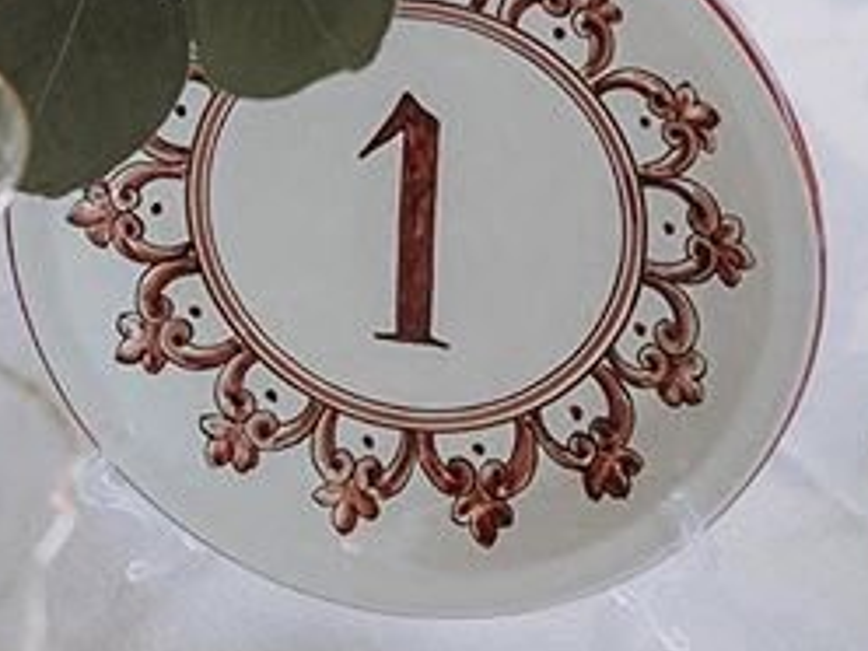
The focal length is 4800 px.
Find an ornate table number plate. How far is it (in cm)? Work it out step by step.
Position in the image: (456, 274)
Edges: (113, 456), (778, 99)
Size in pixels = √((778 − 113)² + (456 − 99)²) = 755 px
Actual size ≈ 16.6 cm
Depth = focal length × actual size ÷ size in pixels = 4800 × 16.6 ÷ 755 = 105.5 cm
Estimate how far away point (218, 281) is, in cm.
107.1
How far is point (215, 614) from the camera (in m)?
1.072
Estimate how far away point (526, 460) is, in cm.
105.9
